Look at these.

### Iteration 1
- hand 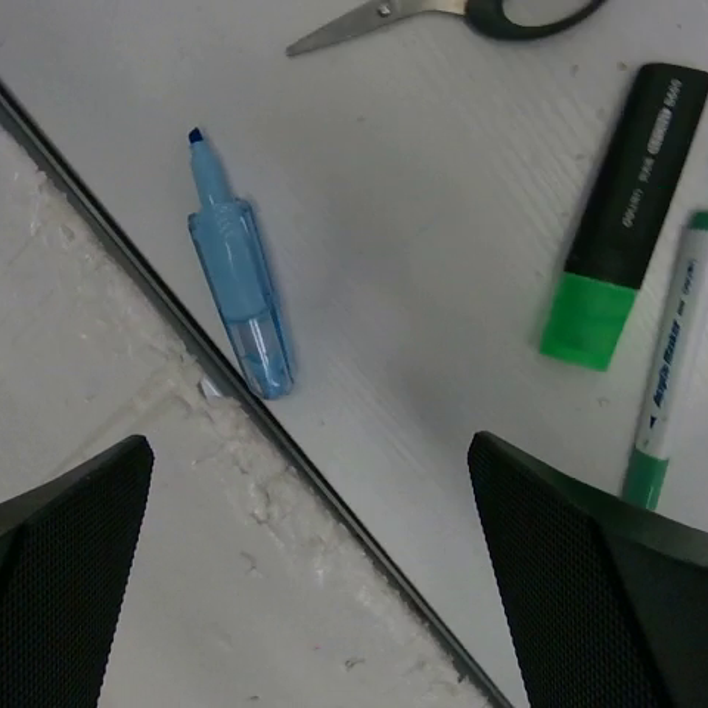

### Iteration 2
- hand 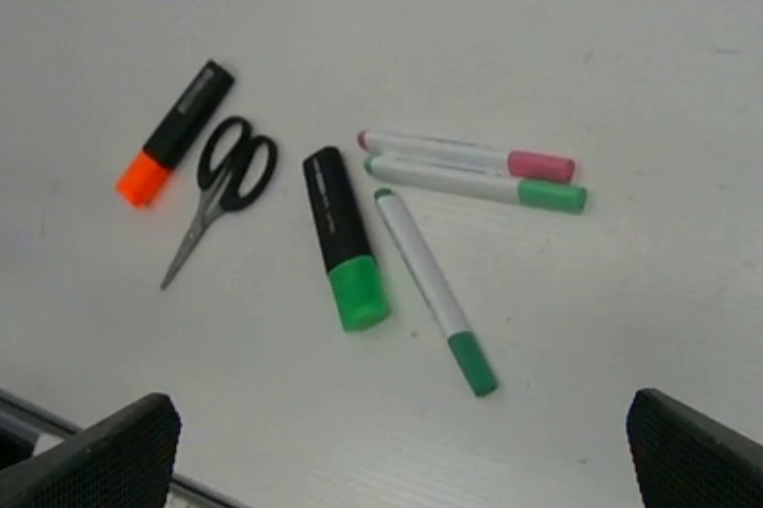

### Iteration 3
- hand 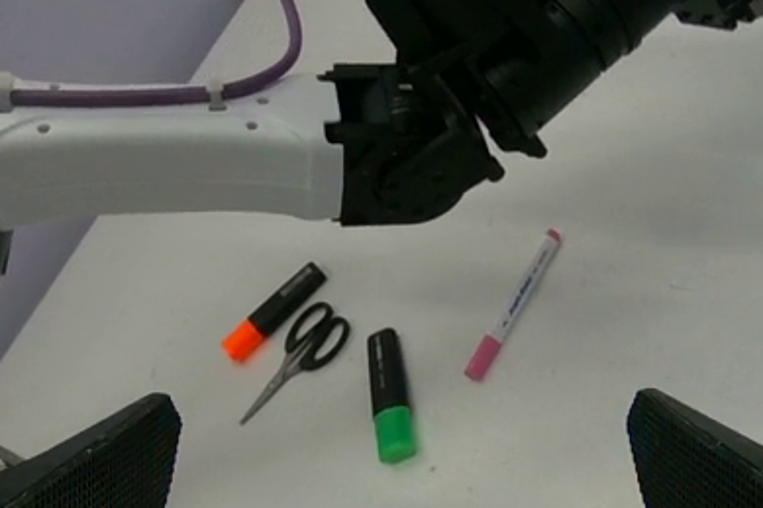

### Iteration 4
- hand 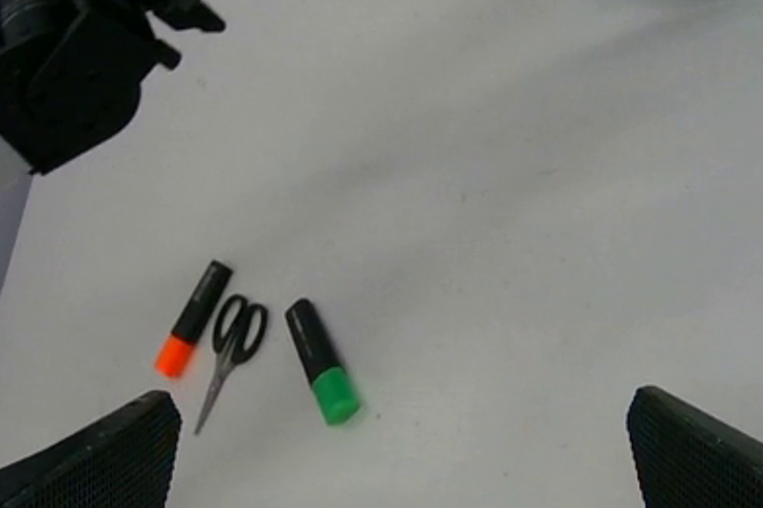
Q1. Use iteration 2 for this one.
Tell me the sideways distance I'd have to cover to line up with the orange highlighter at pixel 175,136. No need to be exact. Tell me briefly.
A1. Probably 6 inches left.

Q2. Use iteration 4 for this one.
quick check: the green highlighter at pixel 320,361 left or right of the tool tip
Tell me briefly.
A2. From what I can see, left.

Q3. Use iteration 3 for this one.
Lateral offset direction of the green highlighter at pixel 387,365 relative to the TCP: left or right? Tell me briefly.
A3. Left, no doubt.

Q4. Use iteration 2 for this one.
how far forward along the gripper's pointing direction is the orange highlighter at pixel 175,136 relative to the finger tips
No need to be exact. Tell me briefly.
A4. Looks like 12 inches.

